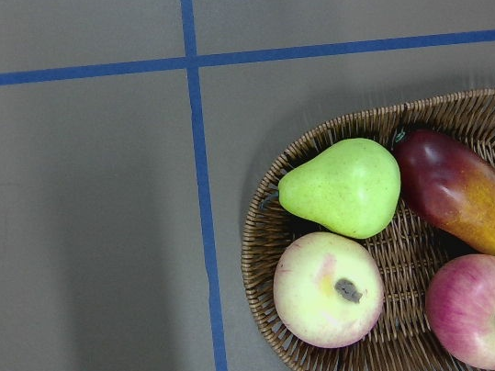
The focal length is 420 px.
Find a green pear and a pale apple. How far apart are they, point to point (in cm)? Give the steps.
Green pear: pixel (346, 189), depth ≈ 30.6 cm
Pale apple: pixel (328, 280), depth ≈ 29.6 cm
Gap in the image plane ≈ 6.4 cm
Depth gap = 30.6 - 29.6 = 1.0 cm
Straight-line distance = sqrt(gap in the image plane^2 + depth gap^2) = sqrt(6.4^2 + 1.0^2) = 6.5 cm
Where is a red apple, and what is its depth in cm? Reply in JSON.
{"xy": [485, 306], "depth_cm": 29.0}
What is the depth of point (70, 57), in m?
0.366
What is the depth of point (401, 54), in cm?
38.0
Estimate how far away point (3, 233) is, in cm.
36.0
